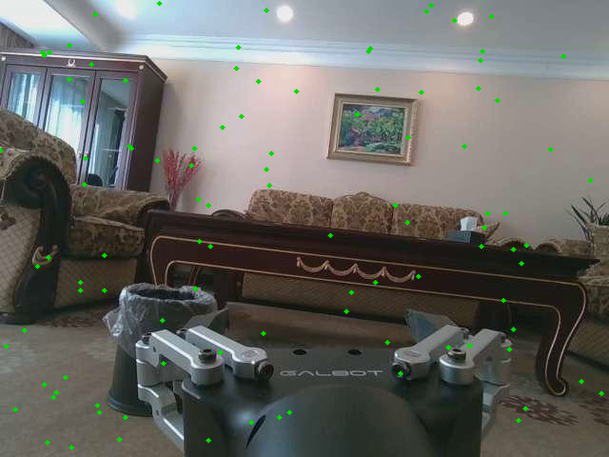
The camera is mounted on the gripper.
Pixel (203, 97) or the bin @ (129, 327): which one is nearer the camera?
bin @ (129, 327)
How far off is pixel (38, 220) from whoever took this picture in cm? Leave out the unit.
146
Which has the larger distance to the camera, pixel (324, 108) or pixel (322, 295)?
pixel (324, 108)
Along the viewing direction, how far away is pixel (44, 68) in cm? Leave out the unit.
358
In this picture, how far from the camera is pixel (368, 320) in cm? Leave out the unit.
254
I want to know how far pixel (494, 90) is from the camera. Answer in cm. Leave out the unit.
347
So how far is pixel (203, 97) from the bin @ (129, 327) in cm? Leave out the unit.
343
